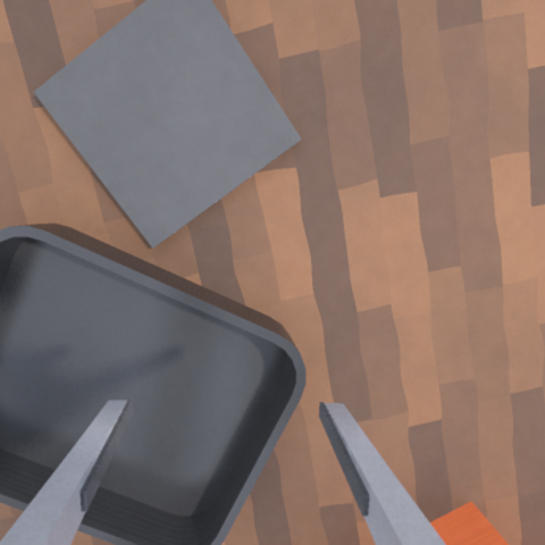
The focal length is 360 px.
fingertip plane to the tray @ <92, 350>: 4.5 inches
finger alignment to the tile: 1.3 inches left, 4.6 inches up
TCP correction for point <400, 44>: 4.0 inches right, 6.2 inches up
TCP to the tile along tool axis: 4.4 inches
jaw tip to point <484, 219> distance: 8.4 inches
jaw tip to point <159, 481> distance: 7.0 inches
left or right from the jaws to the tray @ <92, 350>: Left
